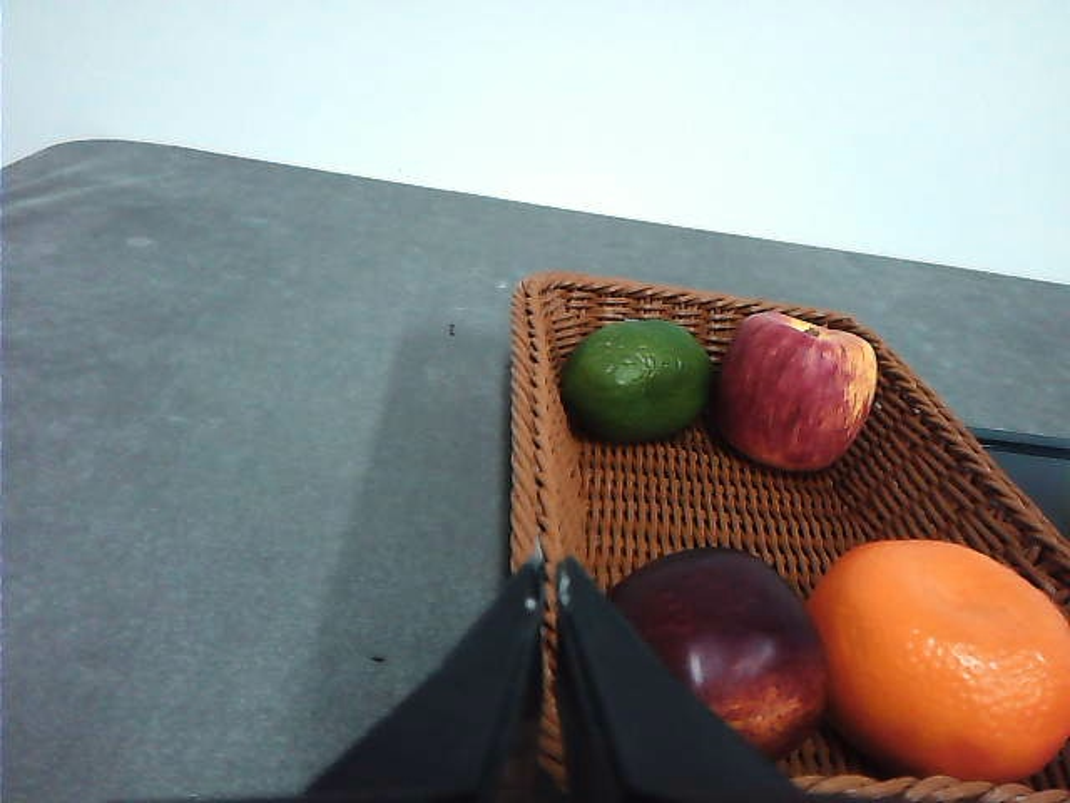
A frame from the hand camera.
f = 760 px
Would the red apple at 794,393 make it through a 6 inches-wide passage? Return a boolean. true
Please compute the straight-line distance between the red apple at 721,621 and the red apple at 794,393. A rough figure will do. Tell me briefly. About 6 inches apart.
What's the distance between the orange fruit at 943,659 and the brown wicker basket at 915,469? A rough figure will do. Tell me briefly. Somewhere around 6 inches.
